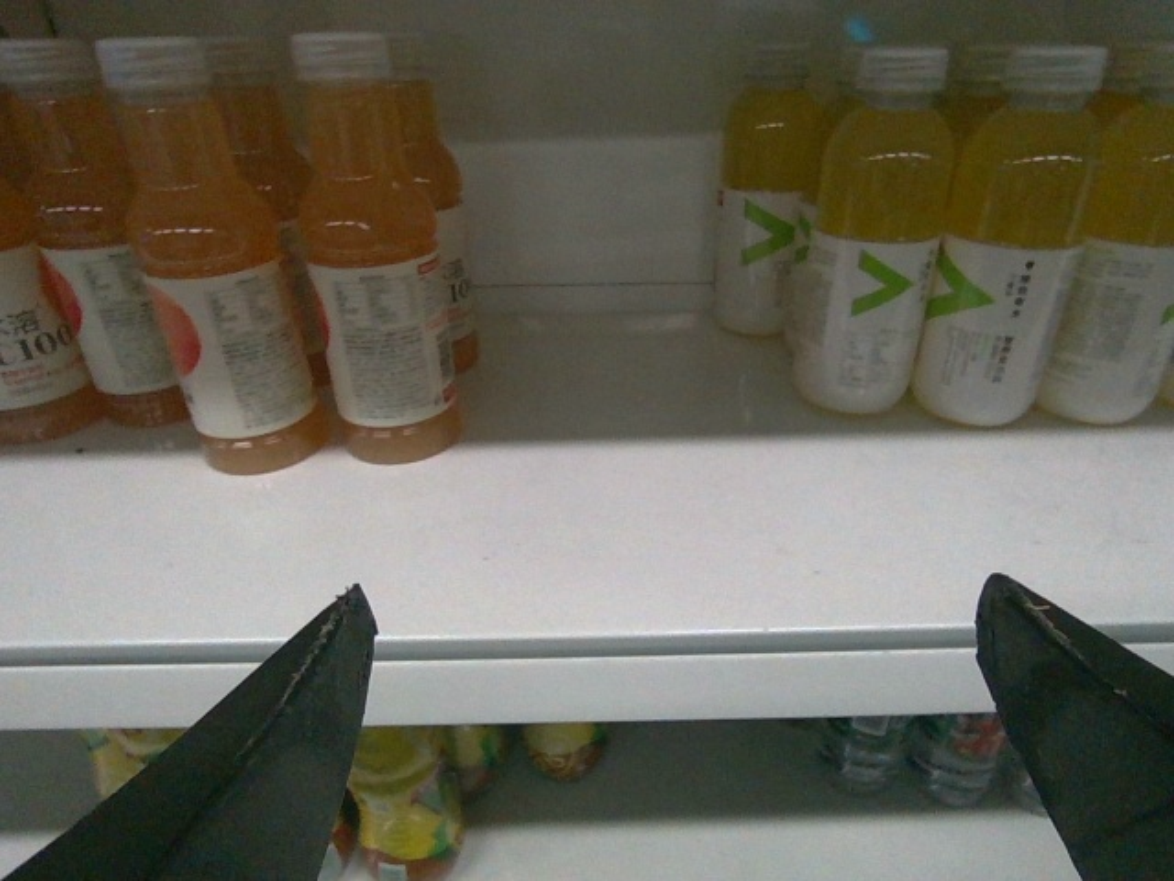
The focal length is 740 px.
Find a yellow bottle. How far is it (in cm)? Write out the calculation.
Pixel: (863, 279)
Opposite edges: (835, 410), (914, 47)
Apparent span = sqrt((914 - 835)^2 + (410 - 47)^2) = 371 px
True span ≈ 18.0 cm
Distance from the camera = focal length * true span / apparent span = 740 * 18.0 / 371 = 35.9 cm
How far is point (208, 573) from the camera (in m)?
0.314
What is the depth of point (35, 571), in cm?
31.6
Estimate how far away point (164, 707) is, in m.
0.286
